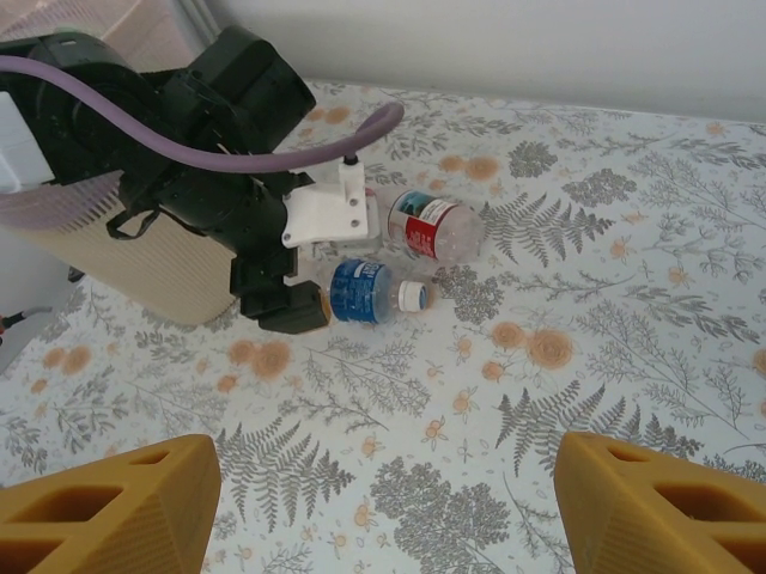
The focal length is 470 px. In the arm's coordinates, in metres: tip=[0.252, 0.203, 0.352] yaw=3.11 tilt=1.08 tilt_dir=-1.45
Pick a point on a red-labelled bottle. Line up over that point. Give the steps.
Red-labelled bottle: pixel (431, 227)
Going straight down, the gripper lands at: (506, 566)
Gap right in the picture ≈ -0.028 m
Gap up in the picture ≈ 0.289 m
Picture right, in the arm's axes = (cos(yaw), sin(yaw)) = (cos(3.11), sin(3.11)) = (-1.000, 0.032)
Picture up, in the arm's axes = (-sin(yaw), cos(yaw)) = (-0.032, -1.000)
Move = gap right × picture right + gap up × picture up = -0.028 × (-1.000, 0.032) + 0.289 × (-0.032, -1.000) = (0.019, -0.290) m
Target = tip + move = (0.252, 0.203) + (0.019, -0.290) = (0.271, -0.087) m
Distance to move = √(0.019² + (-0.290)²) = 0.291 m
Lined up to begin with (within 0.02 m)? 0.291 ≥ 0.02, so no
